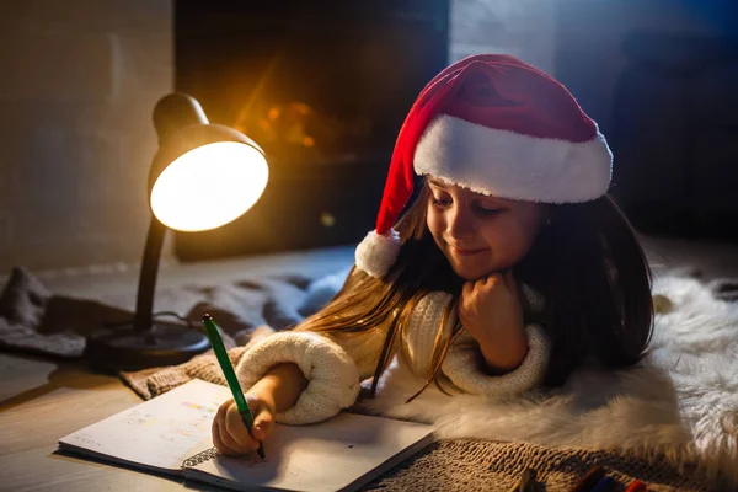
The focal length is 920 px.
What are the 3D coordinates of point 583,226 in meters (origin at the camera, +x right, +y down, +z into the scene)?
(0.26, -0.02, 1.12)

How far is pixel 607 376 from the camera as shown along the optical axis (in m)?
1.12

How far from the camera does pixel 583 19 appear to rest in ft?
9.36

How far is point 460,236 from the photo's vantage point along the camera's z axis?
105 centimetres

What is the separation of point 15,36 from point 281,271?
2.64ft

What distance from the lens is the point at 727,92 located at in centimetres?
257

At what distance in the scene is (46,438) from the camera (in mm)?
1072

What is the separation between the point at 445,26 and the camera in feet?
8.69

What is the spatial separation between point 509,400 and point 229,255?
1.46m

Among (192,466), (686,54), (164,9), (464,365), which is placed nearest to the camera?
(192,466)

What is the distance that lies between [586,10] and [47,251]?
68.9 inches

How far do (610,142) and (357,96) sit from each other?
80cm

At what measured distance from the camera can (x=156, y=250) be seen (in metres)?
1.36

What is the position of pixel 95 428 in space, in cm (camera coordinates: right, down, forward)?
(-31, 21, 105)

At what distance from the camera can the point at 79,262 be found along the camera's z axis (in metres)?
2.23

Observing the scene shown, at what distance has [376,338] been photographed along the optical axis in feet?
3.78

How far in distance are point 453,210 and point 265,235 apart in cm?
146

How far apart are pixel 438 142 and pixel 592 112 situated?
1983 millimetres

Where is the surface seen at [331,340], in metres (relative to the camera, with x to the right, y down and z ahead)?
(-0.05, 0.11, 1.12)

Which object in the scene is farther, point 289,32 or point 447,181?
point 289,32

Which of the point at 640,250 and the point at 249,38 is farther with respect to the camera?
the point at 249,38

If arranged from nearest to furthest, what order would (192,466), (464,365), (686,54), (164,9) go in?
1. (192,466)
2. (464,365)
3. (164,9)
4. (686,54)

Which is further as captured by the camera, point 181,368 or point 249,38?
point 249,38
